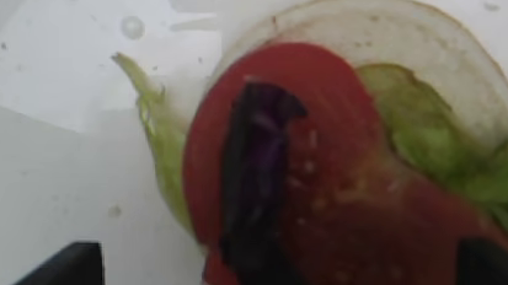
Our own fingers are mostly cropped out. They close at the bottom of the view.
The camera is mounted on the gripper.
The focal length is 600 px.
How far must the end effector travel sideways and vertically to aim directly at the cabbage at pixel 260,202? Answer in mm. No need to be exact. 5 millimeters to the left, 11 millimeters up
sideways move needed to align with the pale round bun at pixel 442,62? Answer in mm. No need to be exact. 40 millimeters to the right
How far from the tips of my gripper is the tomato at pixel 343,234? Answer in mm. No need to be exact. 26 millimeters
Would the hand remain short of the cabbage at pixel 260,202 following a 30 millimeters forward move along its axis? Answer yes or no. no
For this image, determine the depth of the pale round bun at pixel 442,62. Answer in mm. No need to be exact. 147 millimeters
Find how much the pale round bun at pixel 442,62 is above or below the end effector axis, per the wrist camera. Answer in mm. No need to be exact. 35 millimeters up
